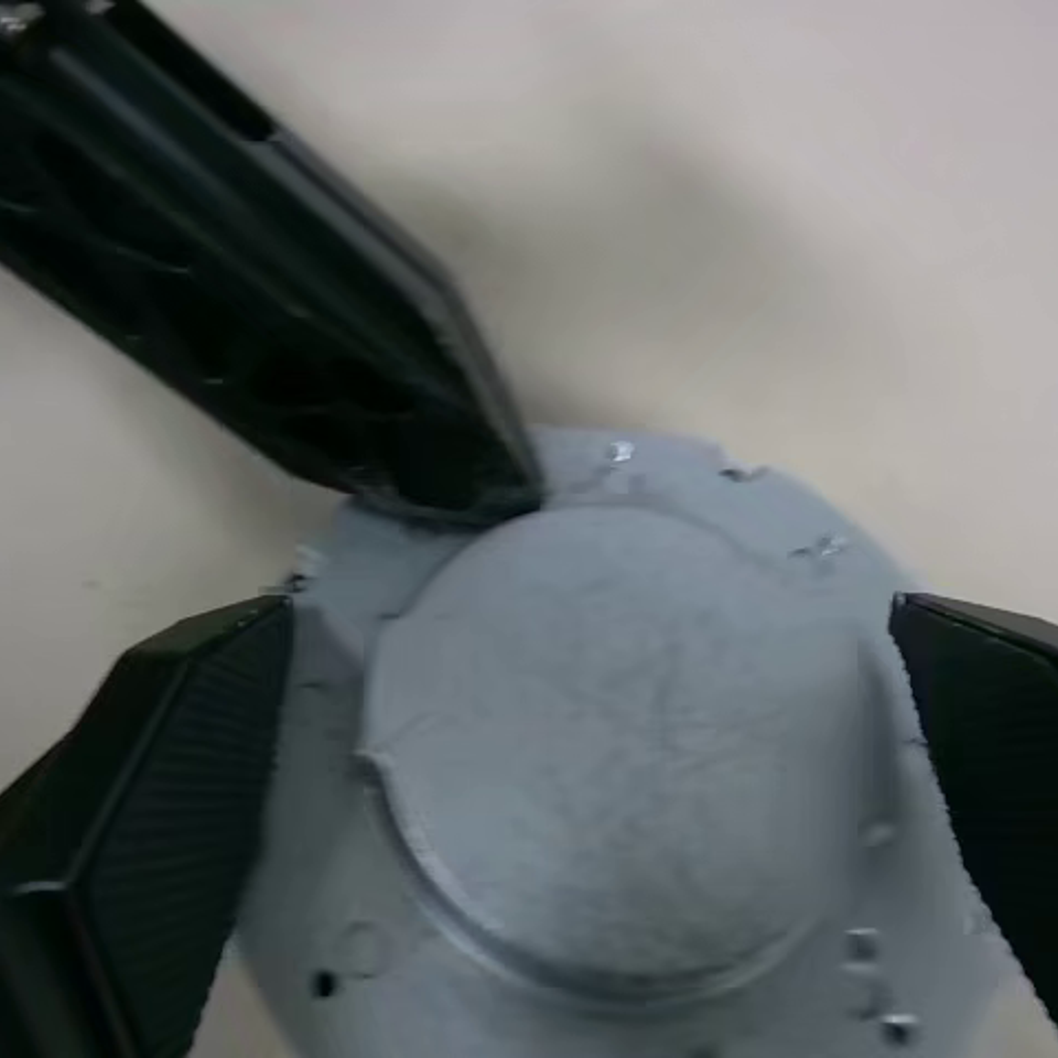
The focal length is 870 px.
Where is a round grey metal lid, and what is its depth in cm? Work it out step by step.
Pixel: (620, 721)
Edges: (364, 742), (871, 761)
Size in pixels = √((871 − 364)² + (761 − 742)²) = 507 px
Actual size ≈ 5.3 cm
Distance = focal length × actual size / size in pixels = 870 × 5.3 / 507 = 9.1 cm
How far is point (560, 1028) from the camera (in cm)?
7.8
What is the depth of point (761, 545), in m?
0.106
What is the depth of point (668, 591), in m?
0.098
